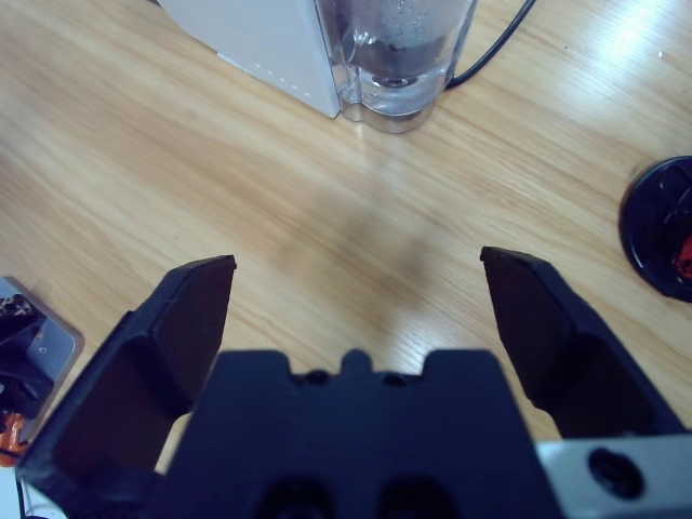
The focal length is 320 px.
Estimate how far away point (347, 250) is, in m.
0.259
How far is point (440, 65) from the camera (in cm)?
20.4
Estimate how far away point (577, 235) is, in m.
0.244
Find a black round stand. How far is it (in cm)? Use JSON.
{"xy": [662, 227], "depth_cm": 22.9}
